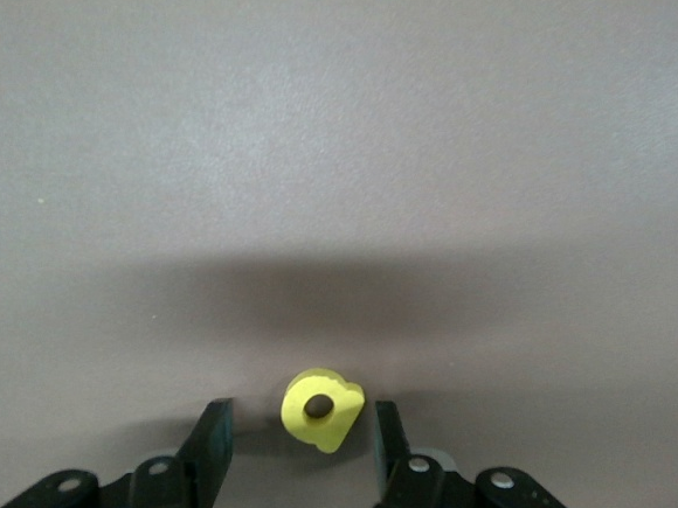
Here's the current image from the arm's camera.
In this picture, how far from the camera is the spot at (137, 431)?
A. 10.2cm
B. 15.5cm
B
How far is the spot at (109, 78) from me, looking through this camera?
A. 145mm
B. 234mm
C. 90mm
A
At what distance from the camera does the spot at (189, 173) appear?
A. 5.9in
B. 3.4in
A
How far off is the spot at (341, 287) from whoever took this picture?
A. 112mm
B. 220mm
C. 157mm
C
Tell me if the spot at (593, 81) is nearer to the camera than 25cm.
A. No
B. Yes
B
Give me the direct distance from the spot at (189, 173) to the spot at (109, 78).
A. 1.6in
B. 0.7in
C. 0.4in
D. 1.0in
A
